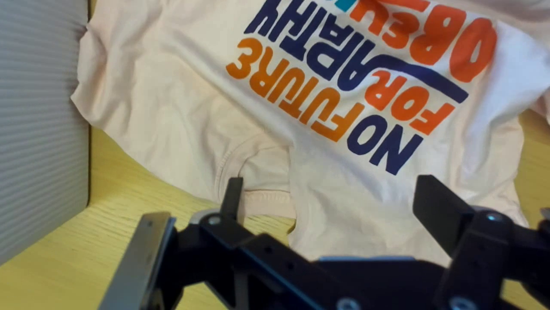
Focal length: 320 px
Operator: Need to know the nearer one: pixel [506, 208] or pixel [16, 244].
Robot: Pixel [16, 244], by the look of it.
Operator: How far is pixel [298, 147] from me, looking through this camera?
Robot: Roughly 11.9 in from the viewpoint.
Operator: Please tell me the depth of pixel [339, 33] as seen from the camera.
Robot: Somewhere near 11.5 in.
